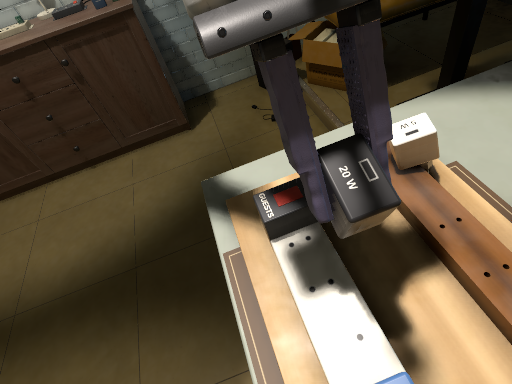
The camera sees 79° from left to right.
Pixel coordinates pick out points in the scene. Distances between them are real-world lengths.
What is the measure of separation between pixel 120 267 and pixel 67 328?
12.52 inches

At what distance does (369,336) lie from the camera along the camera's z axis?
0.253m

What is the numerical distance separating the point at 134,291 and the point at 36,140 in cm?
115.6

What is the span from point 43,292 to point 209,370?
37.71 inches

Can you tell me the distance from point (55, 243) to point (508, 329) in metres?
1.947

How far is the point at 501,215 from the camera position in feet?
1.089

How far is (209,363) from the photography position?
1114mm

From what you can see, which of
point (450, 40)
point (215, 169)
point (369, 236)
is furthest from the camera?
point (215, 169)

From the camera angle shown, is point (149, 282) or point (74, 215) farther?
point (74, 215)

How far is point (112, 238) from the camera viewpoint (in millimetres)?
1616

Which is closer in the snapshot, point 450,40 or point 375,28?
point 375,28

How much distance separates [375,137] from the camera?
203mm

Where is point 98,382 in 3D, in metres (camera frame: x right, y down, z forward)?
(-0.593, 0.717, 1.158)

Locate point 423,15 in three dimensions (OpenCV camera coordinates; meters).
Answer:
(1.165, -1.227, 2.139)

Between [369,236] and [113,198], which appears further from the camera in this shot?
[113,198]

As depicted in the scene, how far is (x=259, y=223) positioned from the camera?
0.397m

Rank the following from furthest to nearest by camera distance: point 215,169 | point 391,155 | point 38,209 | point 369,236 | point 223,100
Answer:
point 223,100, point 38,209, point 215,169, point 391,155, point 369,236

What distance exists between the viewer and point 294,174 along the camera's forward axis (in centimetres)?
43.8

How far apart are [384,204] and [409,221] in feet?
0.606

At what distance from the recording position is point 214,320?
3.977ft

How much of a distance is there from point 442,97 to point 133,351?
1309 mm

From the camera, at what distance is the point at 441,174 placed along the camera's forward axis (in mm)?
383

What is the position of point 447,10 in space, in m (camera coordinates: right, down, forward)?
(1.353, -1.282, 2.173)
